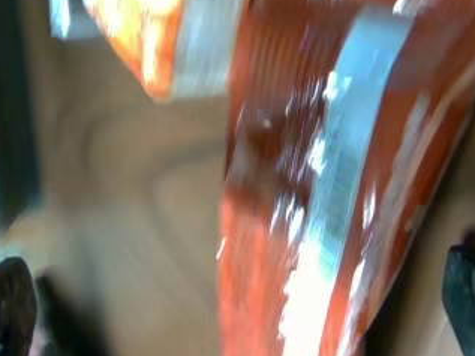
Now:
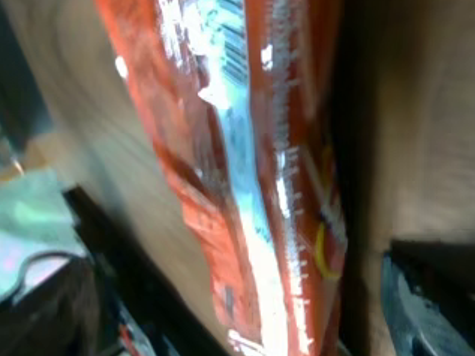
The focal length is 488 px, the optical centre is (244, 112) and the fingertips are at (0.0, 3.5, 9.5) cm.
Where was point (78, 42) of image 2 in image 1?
[113, 157]
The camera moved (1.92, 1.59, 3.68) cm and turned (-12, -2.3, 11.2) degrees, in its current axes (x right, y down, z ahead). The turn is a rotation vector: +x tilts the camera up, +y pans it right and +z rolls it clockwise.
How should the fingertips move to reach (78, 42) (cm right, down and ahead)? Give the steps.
Same point in image 1: (113, 157)
Lens distortion: small
Without the rotation = (113, 157) rotated by (12, 2.3, -11.2) degrees = (135, 78)
Shift in x = 135 - 78 = 57 px
Pixels from centre = 135 - 244 = -109 px
Depth = (focal length * move right - pixels from centre * move ahead) / shift = (488 * 1.92 - (-109) * 3.68) / 57 = (936.96 - (-401.12)) / 57 = 1338.08 / 57 = 23.5 cm
Right of the camera = (x - centre x) * depth / focal length = (78 - 244) * 23.5 / 488 = -8.0 cm
Down from the camera = (y - centre y) * depth / focal length = (42 - 112) * 23.5 / 488 = -3.4 cm
From the fingertips = (right, down, depth) - fingertips = (-8.0, -3.4, 23.5) - (0.0, 3.5, 9.5) = (-8.0, -6.9, 14.0) cm
Is that point where the fingertips would close? no
